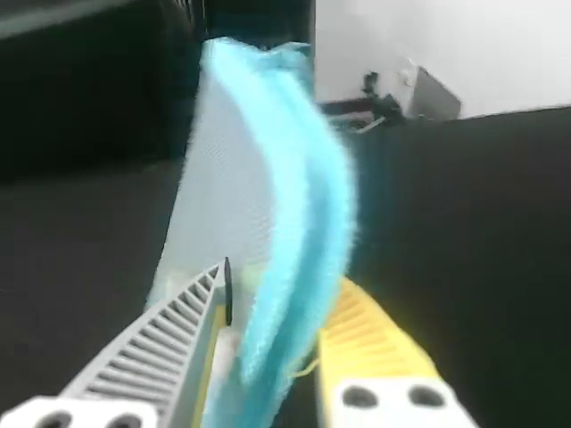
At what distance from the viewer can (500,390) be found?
0.26 m

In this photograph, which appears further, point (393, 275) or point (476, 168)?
point (476, 168)

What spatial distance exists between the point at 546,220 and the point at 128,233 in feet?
1.28

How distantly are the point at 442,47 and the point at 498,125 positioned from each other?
87.6cm

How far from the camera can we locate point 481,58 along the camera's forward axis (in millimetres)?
1118

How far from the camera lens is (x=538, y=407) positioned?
0.820ft

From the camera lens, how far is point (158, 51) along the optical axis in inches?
19.07

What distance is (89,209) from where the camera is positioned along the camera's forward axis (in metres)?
0.43

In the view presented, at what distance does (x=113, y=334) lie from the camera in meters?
0.31

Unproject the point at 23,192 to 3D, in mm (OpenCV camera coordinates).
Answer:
(-287, -19, 464)

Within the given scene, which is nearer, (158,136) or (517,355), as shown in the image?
(517,355)

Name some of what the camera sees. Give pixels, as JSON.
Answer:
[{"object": "pouch", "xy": [268, 232]}]

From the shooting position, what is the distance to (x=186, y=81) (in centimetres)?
52.2

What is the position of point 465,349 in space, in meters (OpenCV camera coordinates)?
(0.131, 0.098, 0.282)

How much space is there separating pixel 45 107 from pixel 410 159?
1.411ft

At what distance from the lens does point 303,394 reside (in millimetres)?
260

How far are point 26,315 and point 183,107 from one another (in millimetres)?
315

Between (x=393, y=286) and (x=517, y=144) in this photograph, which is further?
(x=517, y=144)
